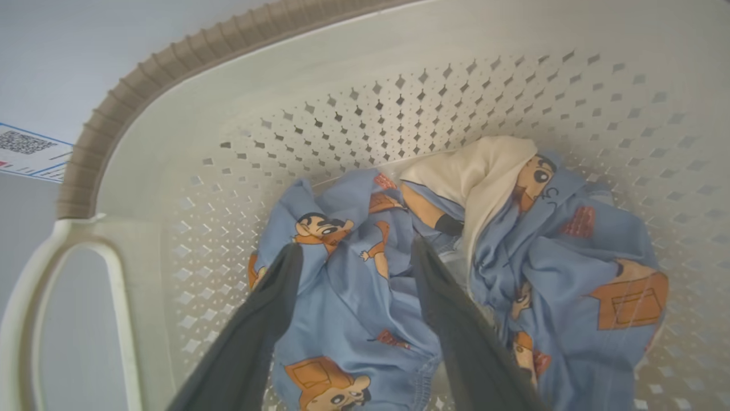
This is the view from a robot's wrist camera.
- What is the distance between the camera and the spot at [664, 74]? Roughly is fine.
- Approximately 118 mm.
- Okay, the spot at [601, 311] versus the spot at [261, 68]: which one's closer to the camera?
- The spot at [261, 68].
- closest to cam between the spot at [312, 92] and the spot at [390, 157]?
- The spot at [312, 92].
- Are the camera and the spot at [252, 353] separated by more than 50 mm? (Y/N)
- Y.
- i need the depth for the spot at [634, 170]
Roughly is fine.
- Approximately 151 mm.
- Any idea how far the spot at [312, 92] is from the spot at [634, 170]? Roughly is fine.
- Approximately 179 mm.
